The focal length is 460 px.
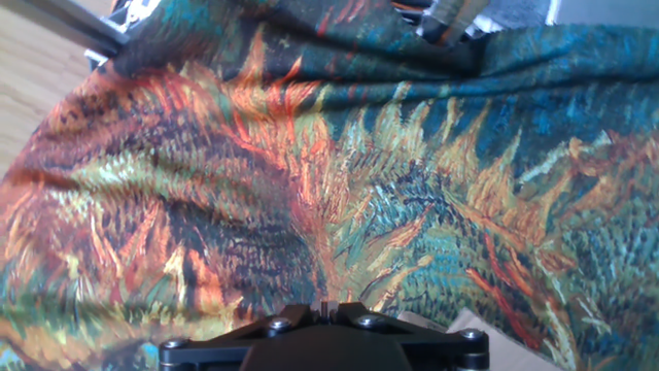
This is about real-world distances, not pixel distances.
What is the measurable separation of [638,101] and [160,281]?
0.50 metres

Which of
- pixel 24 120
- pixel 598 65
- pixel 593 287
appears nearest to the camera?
pixel 598 65

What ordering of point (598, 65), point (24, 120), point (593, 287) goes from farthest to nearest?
point (24, 120) > point (593, 287) > point (598, 65)

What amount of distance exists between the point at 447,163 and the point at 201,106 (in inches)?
9.87

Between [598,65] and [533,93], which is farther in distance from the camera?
[533,93]

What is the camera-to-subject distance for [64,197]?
18.67 inches

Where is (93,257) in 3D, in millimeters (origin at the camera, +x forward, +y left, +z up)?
(472, 242, -77)

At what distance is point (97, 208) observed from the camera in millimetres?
474

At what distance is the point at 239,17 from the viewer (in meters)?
0.44

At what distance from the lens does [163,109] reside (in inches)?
18.49

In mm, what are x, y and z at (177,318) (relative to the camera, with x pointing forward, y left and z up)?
(469, 156, -138)

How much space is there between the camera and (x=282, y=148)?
46.9 centimetres

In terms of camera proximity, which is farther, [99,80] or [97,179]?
[97,179]

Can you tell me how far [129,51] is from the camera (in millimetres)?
425

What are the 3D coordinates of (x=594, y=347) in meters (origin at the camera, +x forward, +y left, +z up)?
(0.456, -0.256, -0.163)

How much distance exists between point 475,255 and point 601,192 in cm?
13.6

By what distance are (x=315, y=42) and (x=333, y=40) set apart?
0.086ft

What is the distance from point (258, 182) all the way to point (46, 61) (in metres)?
0.92

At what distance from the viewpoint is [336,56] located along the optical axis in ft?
1.52

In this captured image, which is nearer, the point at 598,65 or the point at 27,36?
the point at 598,65

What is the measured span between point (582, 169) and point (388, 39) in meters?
0.23

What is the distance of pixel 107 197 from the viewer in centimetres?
47.0

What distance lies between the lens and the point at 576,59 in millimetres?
420
